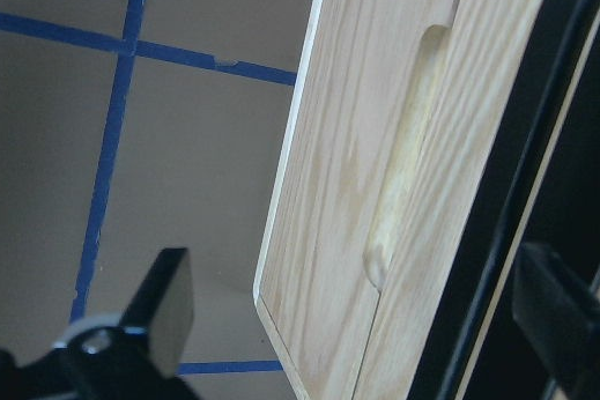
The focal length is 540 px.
How far off is the bar from whoever took this picture in centimeters?
12.6 cm, roughly.

For the bar, what's the left/right correction for the gripper in centimeters?
About 3.7 cm right.

sideways offset the slot cutout vs gripper
I need it in centimeters.
Around 2.7 cm right.

Along the gripper's pointing direction, would the slot cutout lie beyond a 4 cm advance?
yes

